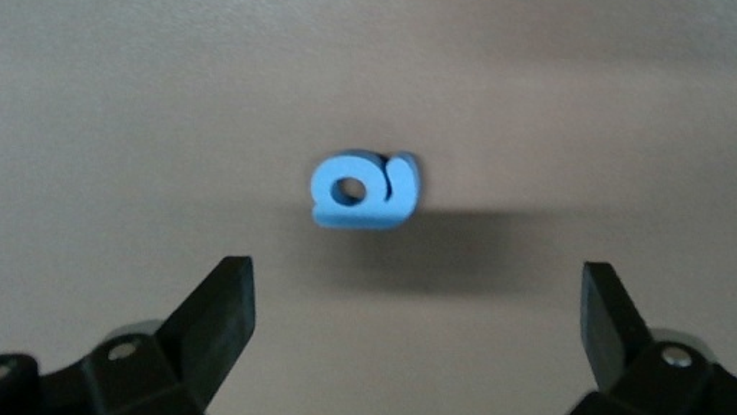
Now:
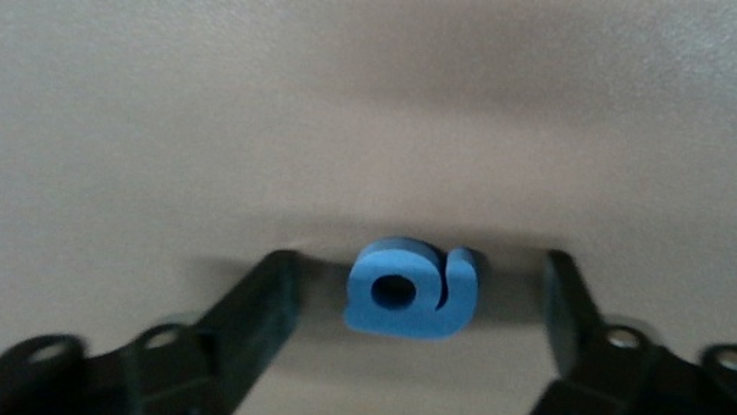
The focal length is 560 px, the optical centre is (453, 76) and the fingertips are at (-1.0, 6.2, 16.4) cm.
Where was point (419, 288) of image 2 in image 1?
[368, 187]
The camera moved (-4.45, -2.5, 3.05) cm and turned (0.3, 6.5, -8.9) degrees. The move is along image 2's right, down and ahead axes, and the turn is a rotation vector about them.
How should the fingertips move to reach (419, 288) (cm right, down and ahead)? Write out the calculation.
Same point in image 1: (368, 187)
Lens distortion: small
Corrected for the turn = (368, 187) rotated by (-0.3, -6.5, 8.9) degrees = (285, 173)
Parallax in x = 285 - 419 = -134 px
Pixels from centre = 285 - 453 = -168 px
Depth = (focal length * move right - pixels from centre * move ahead) / parallax = (560 * (-4.45) - (-168) * 3.05) / (-134) = (-2492 - (-512.4)) / (-134) = -1979.6 / (-134) = 14.8 cm
Right of the camera = (x - centre x) * depth / focal length = (419 - 453) * 14.8 / 560 = -0.9 cm
Down from the camera = (y - centre y) * depth / focal length = (288 - 76) * 14.8 / 560 = 5.6 cm
From the fingertips = (right, down, depth) - fingertips = (-0.9, 5.6, 14.8) - (-1.0, 6.2, 16.4) = (0.1, -0.6, -1.6) cm
Would closing now pinch that exact spot? yes
